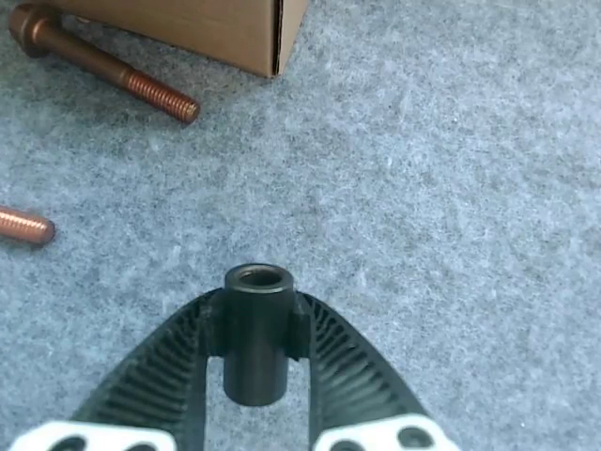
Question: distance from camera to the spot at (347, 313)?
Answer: 15.0 cm

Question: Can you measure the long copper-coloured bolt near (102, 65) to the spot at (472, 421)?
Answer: 18.1 cm

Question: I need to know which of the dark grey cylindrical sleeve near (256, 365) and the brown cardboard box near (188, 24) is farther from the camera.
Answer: The brown cardboard box

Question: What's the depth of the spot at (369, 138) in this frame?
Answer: 16.4 cm

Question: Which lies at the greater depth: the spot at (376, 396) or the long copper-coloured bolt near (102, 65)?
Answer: The long copper-coloured bolt near (102, 65)

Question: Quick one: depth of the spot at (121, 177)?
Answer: 15.5 cm

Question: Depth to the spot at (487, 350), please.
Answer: 15.1 cm

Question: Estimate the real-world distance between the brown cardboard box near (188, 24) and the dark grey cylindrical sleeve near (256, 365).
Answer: 11.4 cm

